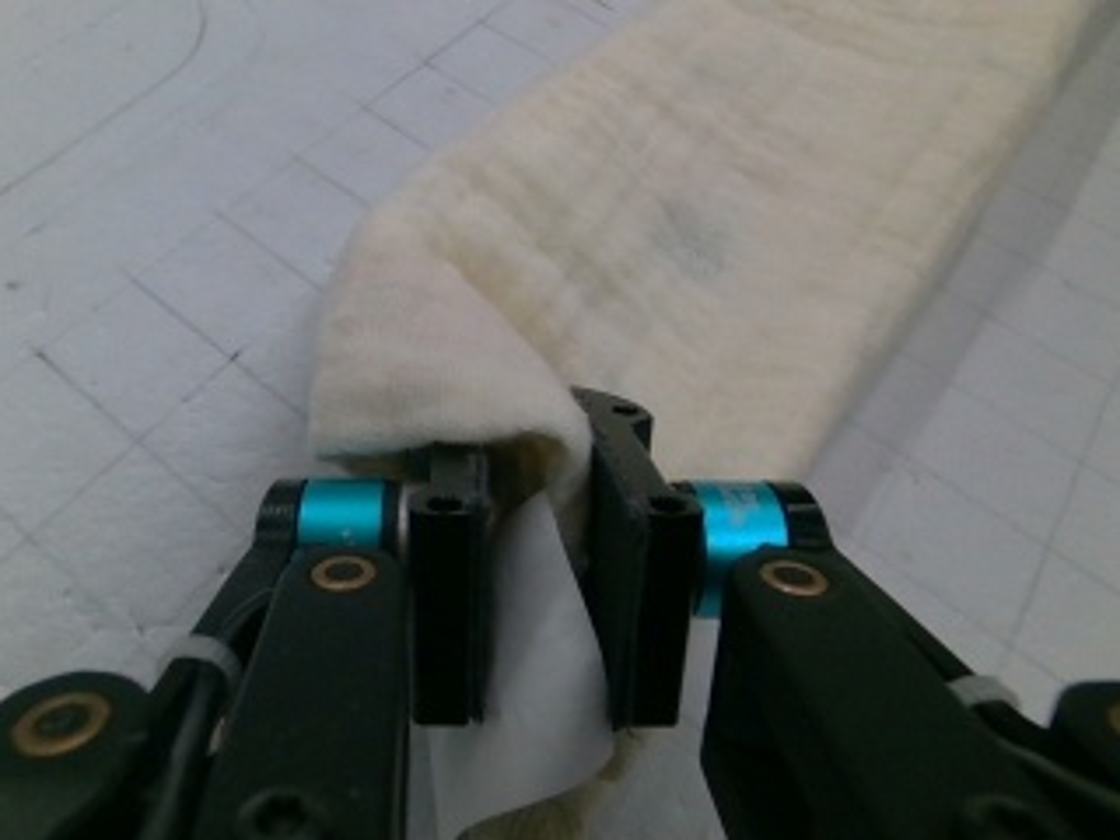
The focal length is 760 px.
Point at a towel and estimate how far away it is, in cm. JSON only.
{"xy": [673, 243], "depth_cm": 12.6}
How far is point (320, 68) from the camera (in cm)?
15.9
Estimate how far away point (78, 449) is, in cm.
11.5
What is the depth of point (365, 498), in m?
0.080
